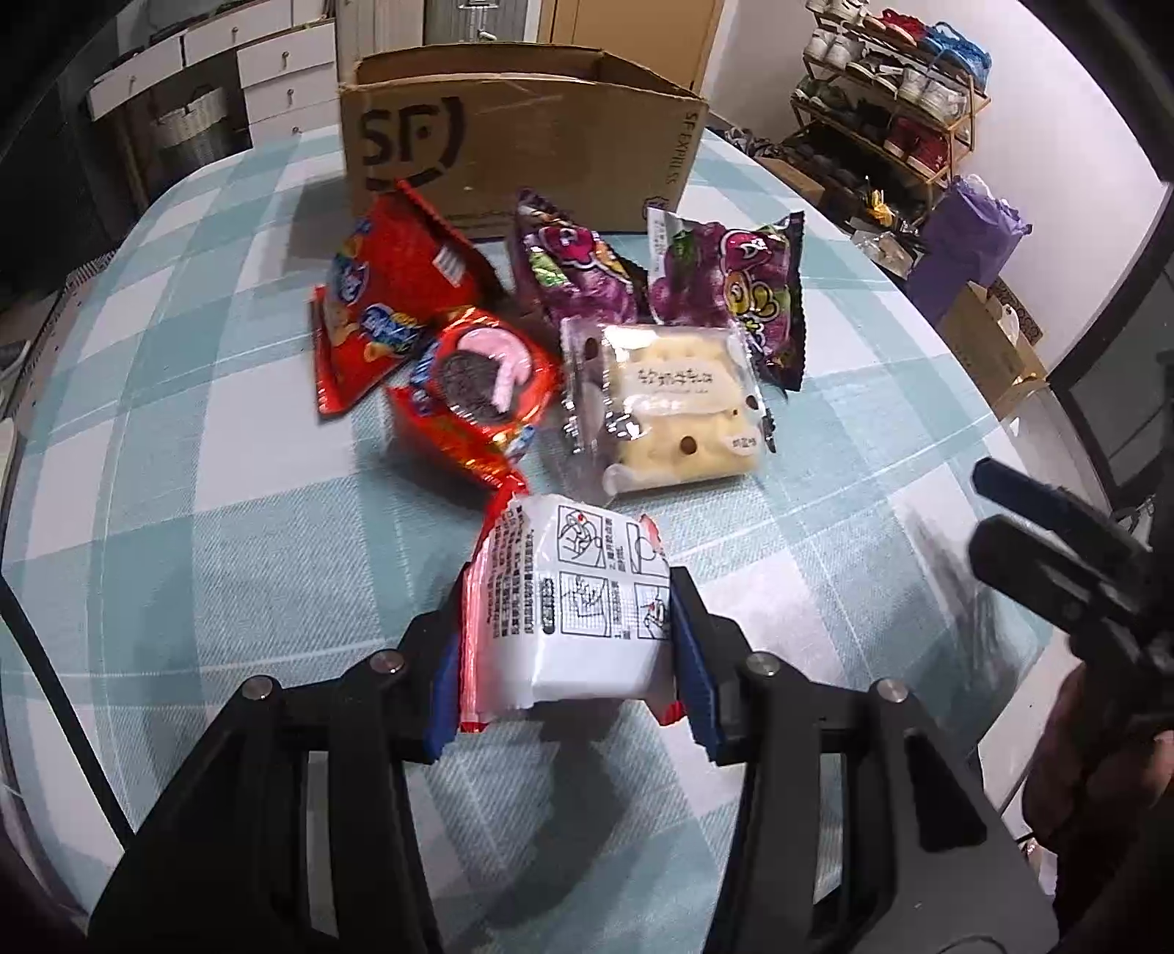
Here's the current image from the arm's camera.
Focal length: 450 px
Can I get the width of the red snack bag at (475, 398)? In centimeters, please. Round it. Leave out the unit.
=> 5
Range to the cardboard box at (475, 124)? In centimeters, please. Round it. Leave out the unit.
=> 18
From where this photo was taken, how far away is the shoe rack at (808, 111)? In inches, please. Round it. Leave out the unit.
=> 46
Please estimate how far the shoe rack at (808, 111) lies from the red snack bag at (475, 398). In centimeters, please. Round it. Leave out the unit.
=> 191
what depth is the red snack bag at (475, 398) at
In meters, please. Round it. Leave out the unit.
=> 0.14
